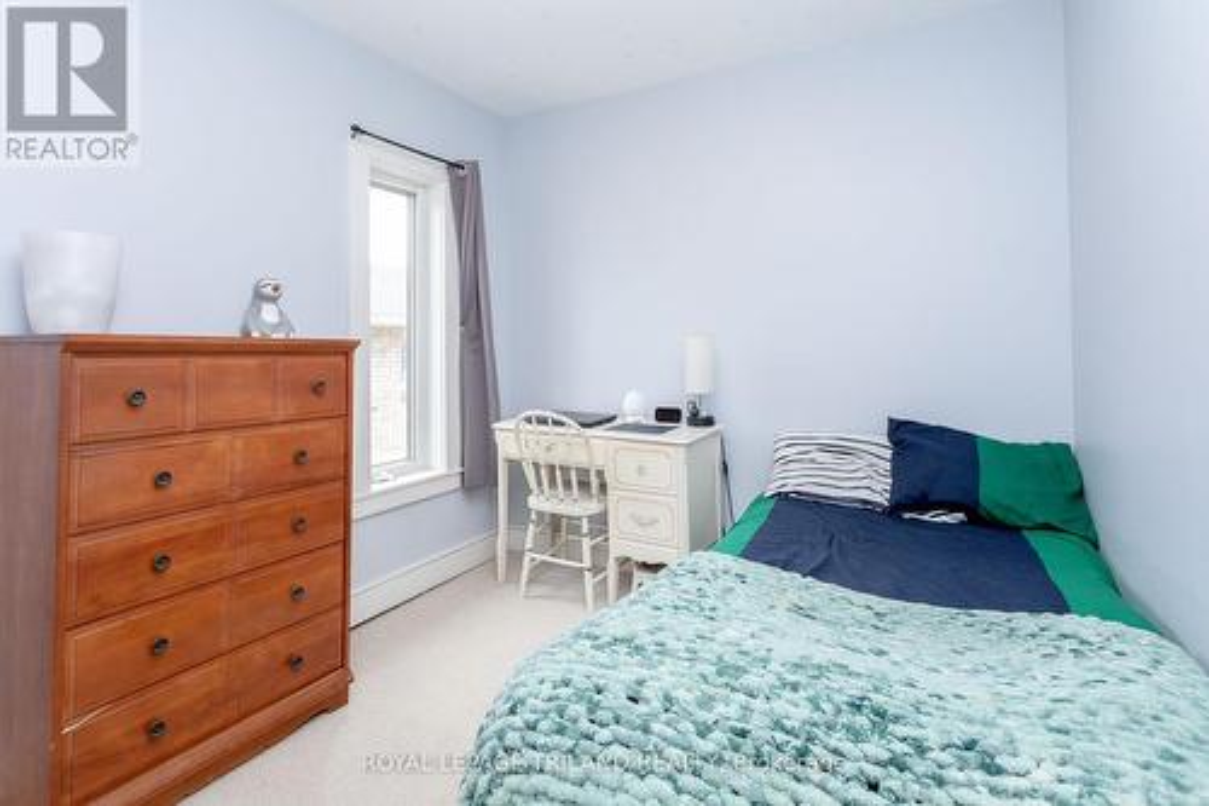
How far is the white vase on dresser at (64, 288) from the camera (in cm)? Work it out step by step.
Endpoints: (70, 230), (70, 333)
Real size ≈ 27.7 cm
Apparent size = 333 - 230 = 103 px
Focal length ≈ 610 px
Distance from the camera = focal length * real size / apparent size = 610 * 27.7 / 103 = 164.0 cm
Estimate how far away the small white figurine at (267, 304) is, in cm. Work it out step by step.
Endpoints: (267, 277), (267, 338)
Real size ≈ 21.4 cm
Apparent size = 338 - 277 = 61 px
Distance from the camera = focal length * real size / apparent size = 610 * 21.4 / 61 = 214.0 cm
